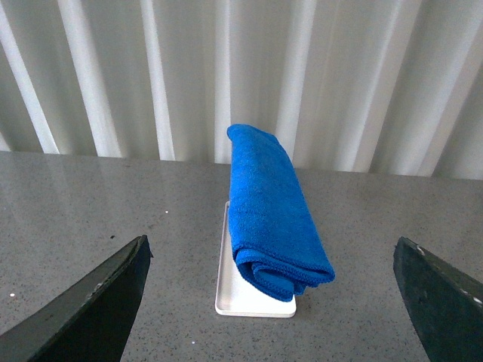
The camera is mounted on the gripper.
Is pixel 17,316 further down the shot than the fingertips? Yes.
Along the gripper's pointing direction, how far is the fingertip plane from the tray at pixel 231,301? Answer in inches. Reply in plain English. Approximately 7.7 in.
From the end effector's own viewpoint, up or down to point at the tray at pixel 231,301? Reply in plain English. Down, as the camera sees it.
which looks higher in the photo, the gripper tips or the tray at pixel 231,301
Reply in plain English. The gripper tips are higher in the photo.
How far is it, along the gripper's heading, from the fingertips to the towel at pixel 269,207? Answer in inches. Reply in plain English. Looks like 8.5 in.
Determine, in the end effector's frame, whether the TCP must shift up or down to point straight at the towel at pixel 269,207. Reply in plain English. You'd move down.
